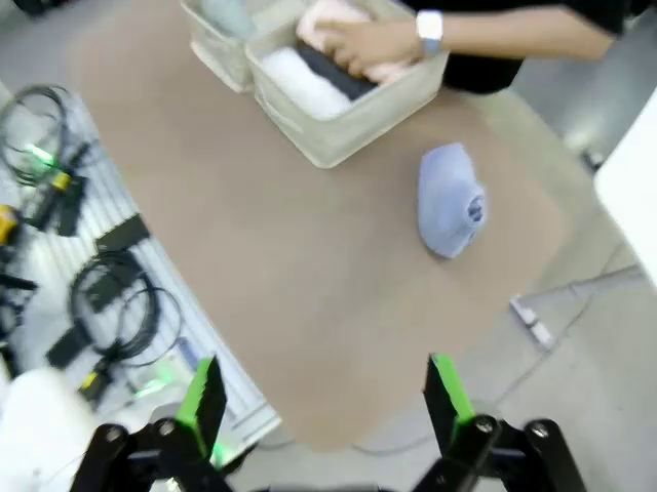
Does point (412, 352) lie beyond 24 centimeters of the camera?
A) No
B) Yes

B

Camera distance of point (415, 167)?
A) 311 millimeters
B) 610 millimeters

B

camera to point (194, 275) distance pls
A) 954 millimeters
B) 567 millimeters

B

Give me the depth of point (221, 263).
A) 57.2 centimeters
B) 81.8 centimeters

A

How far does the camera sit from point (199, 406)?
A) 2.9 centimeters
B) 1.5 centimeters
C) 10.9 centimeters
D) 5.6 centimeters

C

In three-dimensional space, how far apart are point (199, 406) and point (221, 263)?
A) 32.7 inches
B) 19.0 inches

B

